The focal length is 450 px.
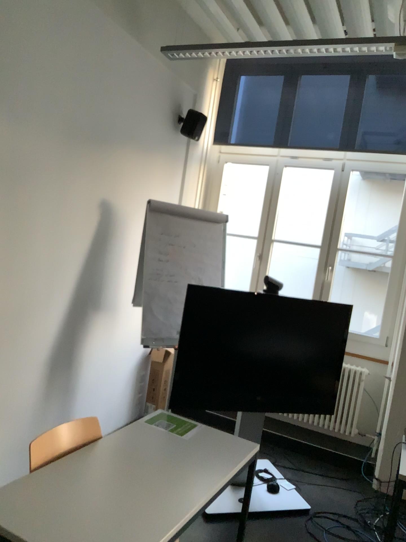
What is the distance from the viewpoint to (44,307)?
2.83 meters

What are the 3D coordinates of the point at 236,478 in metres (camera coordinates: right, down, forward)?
(0.17, 1.04, 2.21)

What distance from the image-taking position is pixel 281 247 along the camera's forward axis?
446 cm

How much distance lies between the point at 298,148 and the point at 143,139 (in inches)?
56.6

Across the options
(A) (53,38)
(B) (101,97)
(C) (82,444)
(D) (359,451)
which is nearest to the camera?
(C) (82,444)

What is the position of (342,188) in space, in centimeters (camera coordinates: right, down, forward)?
(130, -71, 418)

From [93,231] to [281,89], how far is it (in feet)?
8.19

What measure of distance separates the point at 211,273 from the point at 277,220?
1.18m

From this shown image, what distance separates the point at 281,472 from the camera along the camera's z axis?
3.52m

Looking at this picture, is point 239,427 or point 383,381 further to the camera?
point 383,381

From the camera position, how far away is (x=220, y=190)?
4.82 meters

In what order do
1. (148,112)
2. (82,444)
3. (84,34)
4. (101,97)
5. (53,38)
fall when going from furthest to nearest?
(148,112)
(101,97)
(84,34)
(53,38)
(82,444)

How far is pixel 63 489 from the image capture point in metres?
1.62

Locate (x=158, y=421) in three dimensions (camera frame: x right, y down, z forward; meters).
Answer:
(-0.23, 0.81, 2.34)

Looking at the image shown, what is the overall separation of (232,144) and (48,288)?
2503 mm

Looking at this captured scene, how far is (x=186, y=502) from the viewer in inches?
65.0

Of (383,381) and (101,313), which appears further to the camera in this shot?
(383,381)

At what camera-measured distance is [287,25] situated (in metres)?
3.48

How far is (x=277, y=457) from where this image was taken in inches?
148

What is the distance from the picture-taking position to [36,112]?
252cm

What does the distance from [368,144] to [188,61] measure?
1.65 meters

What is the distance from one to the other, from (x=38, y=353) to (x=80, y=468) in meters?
1.23

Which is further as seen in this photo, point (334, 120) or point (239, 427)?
point (334, 120)
